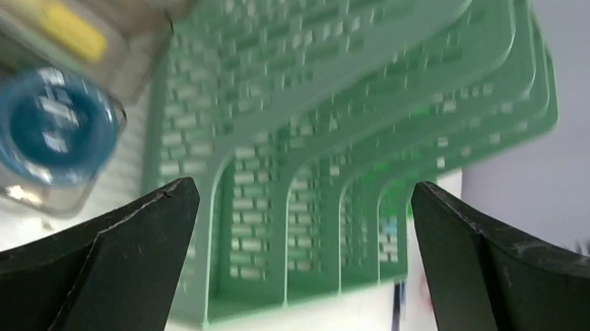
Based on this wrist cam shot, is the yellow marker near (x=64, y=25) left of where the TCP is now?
yes
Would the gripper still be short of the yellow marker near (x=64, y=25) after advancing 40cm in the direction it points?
no
